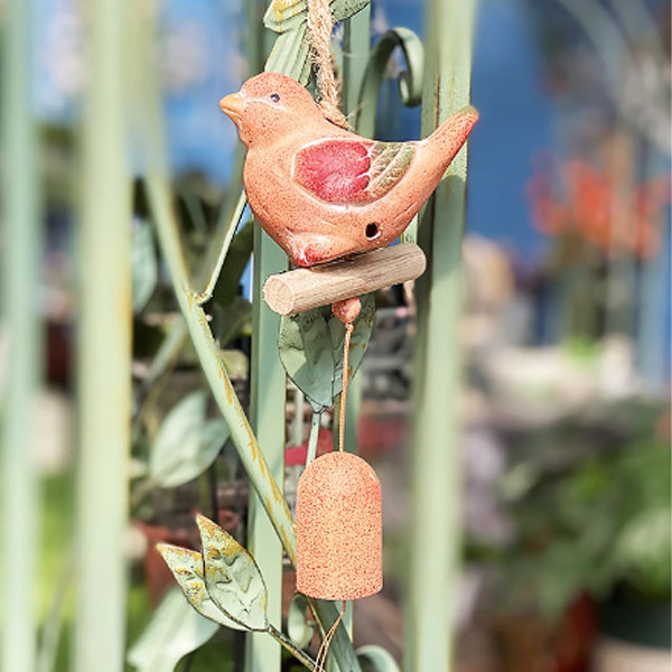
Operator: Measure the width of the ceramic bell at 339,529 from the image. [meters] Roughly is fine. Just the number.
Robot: 0.03
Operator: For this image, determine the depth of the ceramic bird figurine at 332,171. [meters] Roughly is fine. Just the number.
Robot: 0.49
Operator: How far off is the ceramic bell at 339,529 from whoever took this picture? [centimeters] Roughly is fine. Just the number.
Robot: 50
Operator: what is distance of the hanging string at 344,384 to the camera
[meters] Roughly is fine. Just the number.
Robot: 0.52
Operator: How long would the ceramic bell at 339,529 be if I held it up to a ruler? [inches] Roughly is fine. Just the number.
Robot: 2
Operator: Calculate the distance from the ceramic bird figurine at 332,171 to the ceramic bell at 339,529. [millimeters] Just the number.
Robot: 132
